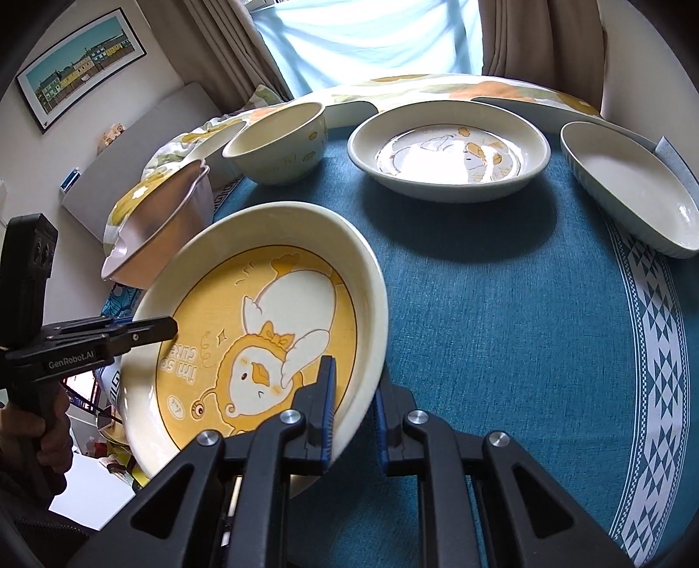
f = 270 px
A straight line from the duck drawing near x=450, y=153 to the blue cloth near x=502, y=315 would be 15.4 centimetres long.
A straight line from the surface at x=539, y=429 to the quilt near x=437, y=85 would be 101.1 centimetres long.
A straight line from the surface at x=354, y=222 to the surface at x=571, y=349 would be 16.3 centimetres long.
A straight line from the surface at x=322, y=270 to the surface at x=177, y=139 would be 128.5 centimetres long.
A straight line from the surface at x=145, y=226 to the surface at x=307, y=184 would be 22.5 centimetres long.
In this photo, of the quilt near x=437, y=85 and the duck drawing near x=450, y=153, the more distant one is the quilt.
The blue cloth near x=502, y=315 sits 12.4 centimetres from the camera.
